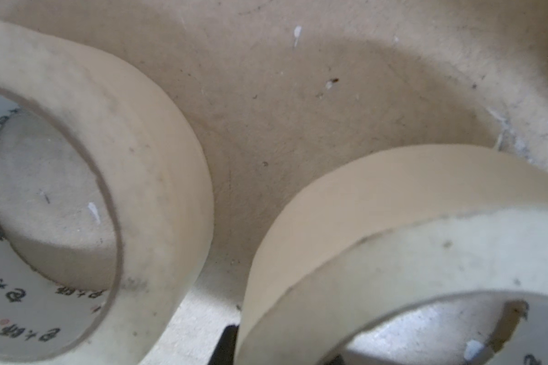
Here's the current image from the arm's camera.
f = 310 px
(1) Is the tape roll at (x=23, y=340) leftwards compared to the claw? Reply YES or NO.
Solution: YES
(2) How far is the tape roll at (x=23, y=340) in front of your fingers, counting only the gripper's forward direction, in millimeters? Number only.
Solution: 5
